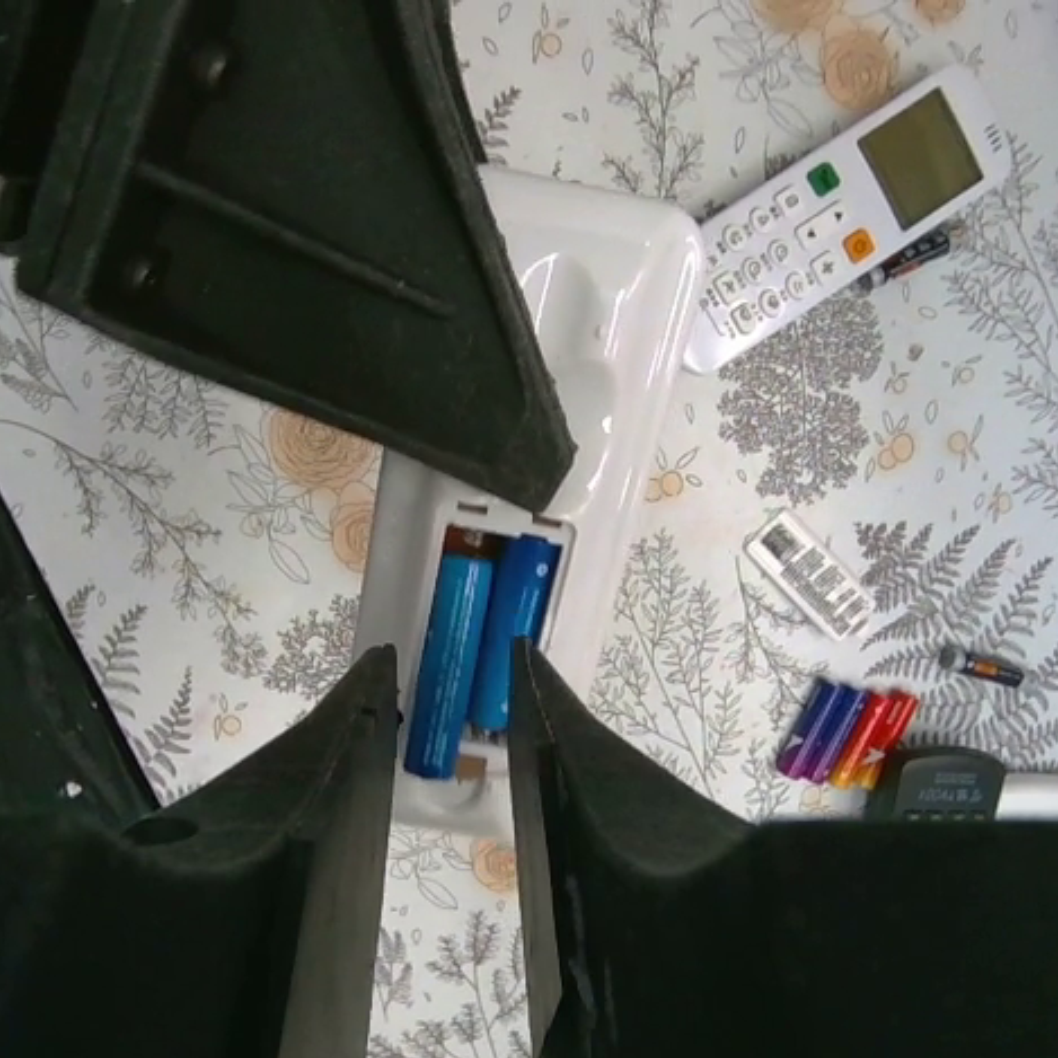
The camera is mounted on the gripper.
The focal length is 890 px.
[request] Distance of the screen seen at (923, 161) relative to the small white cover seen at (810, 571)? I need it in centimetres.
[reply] ~15.3 centimetres.
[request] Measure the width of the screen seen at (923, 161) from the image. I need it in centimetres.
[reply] ~3.5 centimetres.
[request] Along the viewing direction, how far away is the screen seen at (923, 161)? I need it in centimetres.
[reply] ~30.9 centimetres.
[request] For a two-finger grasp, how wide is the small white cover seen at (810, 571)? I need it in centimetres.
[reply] ~2.4 centimetres.
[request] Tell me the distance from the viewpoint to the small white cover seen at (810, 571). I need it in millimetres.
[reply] ~350 millimetres.
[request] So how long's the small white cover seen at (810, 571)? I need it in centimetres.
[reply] ~5.8 centimetres.
